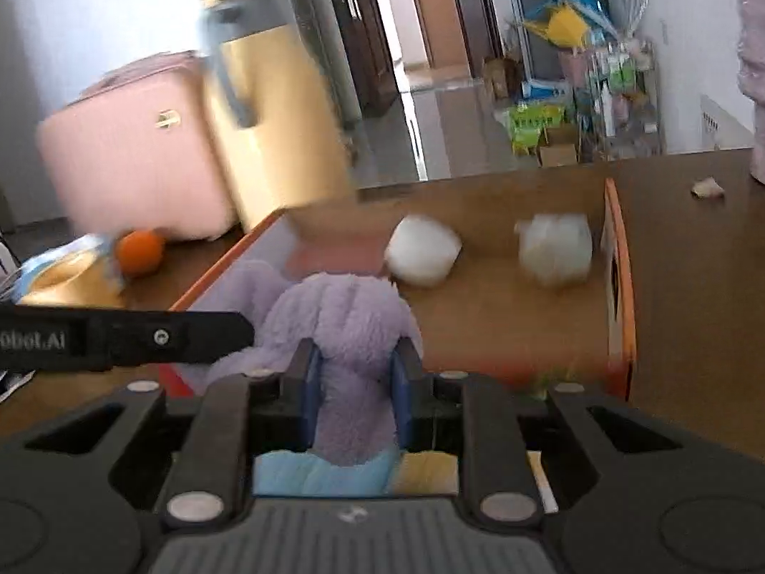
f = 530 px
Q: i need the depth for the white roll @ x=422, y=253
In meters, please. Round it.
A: 0.46
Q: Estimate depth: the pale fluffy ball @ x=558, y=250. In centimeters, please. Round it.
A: 41
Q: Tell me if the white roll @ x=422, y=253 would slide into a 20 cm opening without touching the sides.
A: yes
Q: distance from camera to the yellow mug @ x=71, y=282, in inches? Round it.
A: 20
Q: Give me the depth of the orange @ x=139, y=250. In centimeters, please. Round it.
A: 66
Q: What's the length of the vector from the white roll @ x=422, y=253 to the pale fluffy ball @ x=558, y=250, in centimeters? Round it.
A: 12
